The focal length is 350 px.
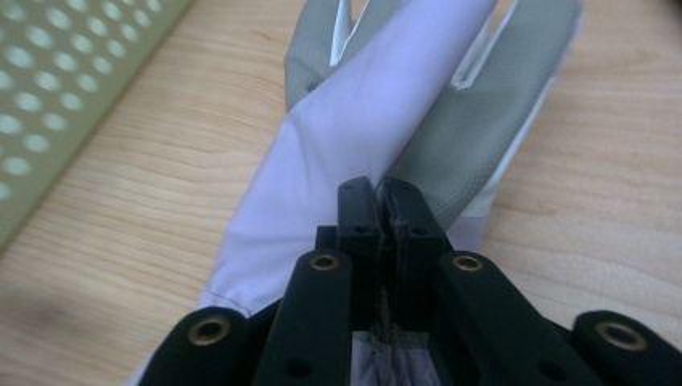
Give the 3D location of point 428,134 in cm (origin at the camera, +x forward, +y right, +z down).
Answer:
(11.0, 2.8, -1.8)

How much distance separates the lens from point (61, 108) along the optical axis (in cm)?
19.4

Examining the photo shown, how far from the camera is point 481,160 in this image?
112 millimetres

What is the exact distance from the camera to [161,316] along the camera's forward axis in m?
0.150

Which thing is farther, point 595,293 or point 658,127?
point 658,127

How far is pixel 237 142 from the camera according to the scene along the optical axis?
0.191 m

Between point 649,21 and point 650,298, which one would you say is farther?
point 649,21

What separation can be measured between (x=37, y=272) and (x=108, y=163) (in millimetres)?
65

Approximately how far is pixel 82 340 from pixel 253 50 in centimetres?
18.3

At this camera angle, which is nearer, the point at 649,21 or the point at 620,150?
the point at 620,150

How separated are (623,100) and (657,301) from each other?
0.301ft

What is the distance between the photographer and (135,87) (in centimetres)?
23.1

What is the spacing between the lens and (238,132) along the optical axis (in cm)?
19.4

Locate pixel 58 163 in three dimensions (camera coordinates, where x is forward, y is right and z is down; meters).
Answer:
(0.198, -0.161, -0.017)

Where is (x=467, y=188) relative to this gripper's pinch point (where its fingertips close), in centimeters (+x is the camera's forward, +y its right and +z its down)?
(-0.1, 3.2, -0.8)

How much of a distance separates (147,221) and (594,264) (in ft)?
0.647

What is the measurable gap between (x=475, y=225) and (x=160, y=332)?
0.135 m

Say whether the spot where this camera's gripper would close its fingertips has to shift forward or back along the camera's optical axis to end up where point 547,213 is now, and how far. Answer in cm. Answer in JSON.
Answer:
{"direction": "forward", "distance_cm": 2.8}

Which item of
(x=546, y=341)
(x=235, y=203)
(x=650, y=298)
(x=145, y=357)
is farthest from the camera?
(x=235, y=203)

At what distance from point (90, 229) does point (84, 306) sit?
0.134 feet

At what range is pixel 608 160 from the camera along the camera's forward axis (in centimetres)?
14.7

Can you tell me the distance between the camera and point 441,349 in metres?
0.069

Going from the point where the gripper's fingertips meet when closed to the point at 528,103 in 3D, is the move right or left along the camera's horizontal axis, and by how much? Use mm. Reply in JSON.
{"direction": "right", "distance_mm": 51}

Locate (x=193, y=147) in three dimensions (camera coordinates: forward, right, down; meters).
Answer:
(0.195, -0.082, -0.025)

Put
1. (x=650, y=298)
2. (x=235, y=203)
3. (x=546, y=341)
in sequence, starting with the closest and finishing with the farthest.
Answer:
1. (x=546, y=341)
2. (x=650, y=298)
3. (x=235, y=203)

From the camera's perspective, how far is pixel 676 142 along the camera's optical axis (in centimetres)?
14.5

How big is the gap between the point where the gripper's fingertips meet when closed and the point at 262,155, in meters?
0.090
